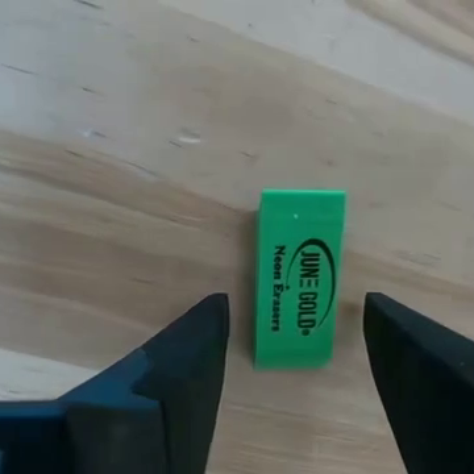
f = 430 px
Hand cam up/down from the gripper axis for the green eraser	up
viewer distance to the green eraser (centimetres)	10
